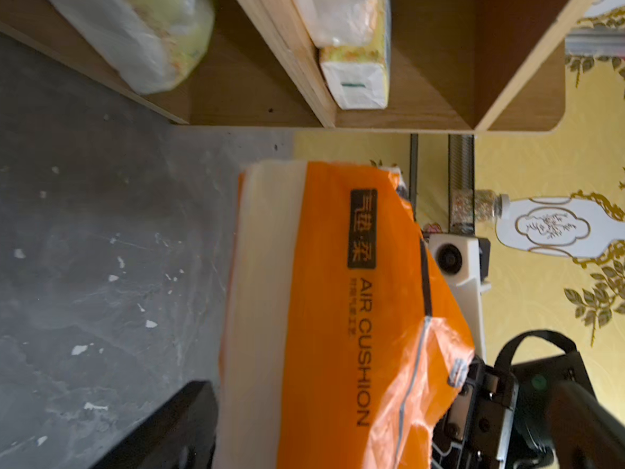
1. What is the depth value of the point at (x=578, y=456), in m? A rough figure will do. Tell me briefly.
Seen from the camera, the point at (x=578, y=456) lies at a depth of 0.08m.
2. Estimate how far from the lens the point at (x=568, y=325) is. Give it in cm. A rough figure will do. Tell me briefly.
The point at (x=568, y=325) lies at roughly 70cm from the camera.
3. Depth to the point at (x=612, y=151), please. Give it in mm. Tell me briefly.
Relative to the camera, the point at (x=612, y=151) sits at a depth of 705mm.
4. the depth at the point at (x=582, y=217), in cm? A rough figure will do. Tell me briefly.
Measured from the camera, the point at (x=582, y=217) is 71cm away.
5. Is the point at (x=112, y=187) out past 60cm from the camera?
nope
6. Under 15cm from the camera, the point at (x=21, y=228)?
nope
